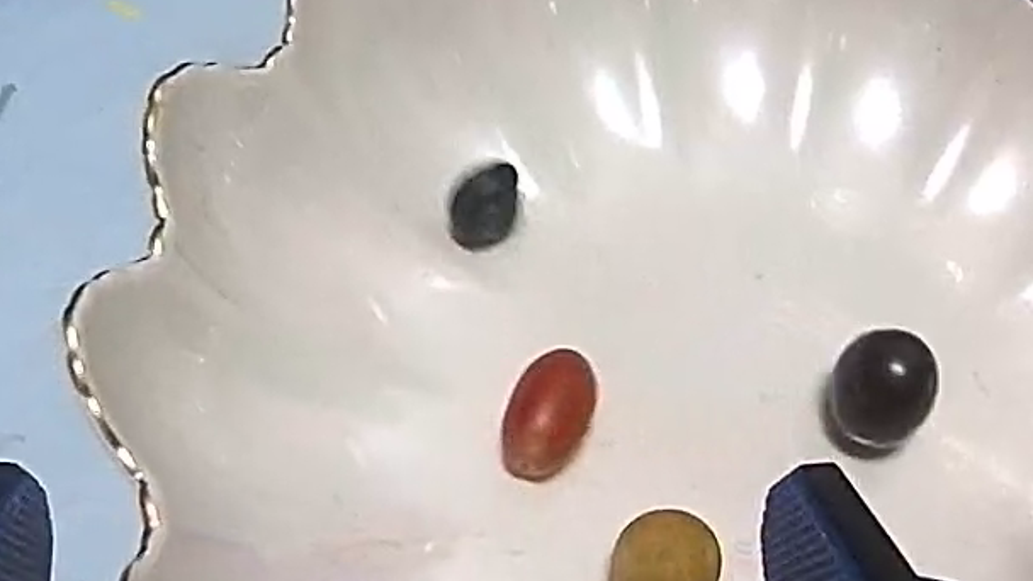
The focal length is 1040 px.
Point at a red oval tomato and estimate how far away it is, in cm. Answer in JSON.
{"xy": [551, 413], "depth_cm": 21.8}
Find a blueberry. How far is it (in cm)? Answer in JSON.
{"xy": [483, 206], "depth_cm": 26.1}
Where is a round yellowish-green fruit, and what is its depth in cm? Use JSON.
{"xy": [666, 571], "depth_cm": 18.8}
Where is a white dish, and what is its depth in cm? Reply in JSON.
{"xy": [1015, 129], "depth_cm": 25.2}
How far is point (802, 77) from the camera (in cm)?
27.8
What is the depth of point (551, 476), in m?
0.222
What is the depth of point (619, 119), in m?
0.281
